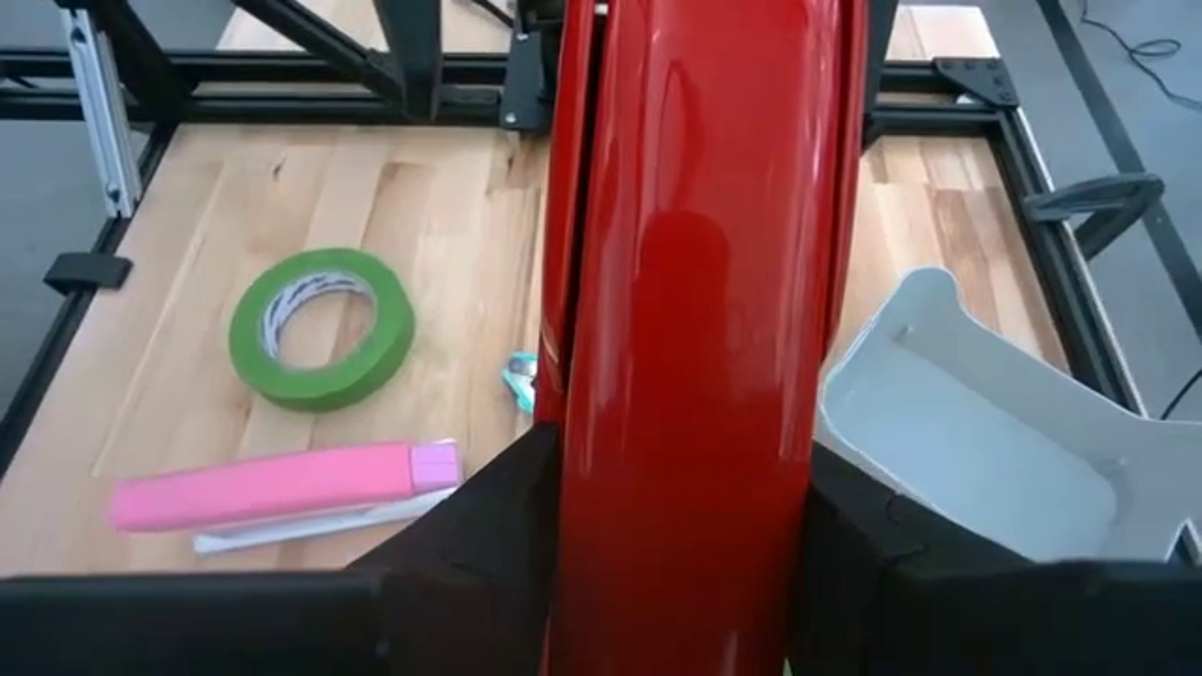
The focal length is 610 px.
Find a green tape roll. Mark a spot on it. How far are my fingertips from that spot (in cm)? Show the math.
Where the fingertips would meet: at (655, 445), depth ≈ 10.9 cm
Green tape roll: at (327, 271), depth ≈ 44.3 cm
Forward = object depth - fingertip depth = 44.3 - 10.9 = 33.4 cm
Right of the fingertips ≈ -20.7 cm
Down from the fingertips ≈ -7.0 cm
Straight-line distance = √(forward² + right² + down²) = √(33.4² + (-20.7)² + (-7.0)²) = 39.9 cm
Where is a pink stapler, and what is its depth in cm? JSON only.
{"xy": [307, 494], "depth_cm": 32.5}
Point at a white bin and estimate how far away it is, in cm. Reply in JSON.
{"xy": [1062, 476], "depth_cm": 38.7}
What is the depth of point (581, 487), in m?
0.077
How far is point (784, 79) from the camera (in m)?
0.072
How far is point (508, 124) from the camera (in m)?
0.510
